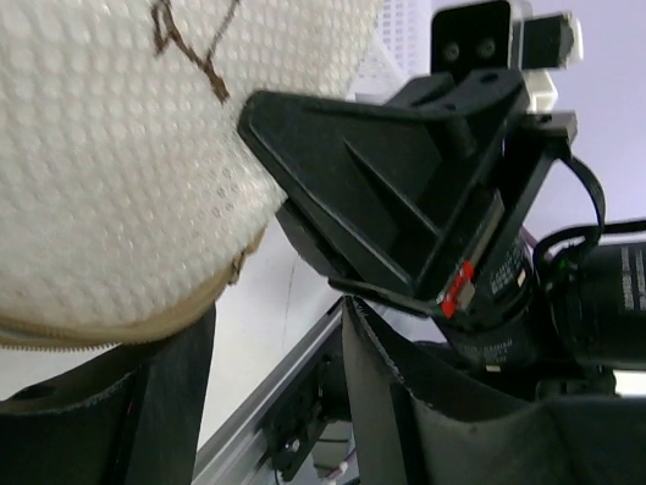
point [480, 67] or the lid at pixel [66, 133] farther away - point [480, 67]
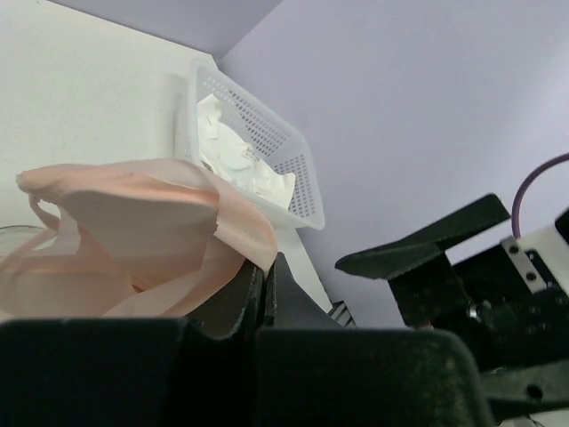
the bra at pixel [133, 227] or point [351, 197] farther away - point [351, 197]
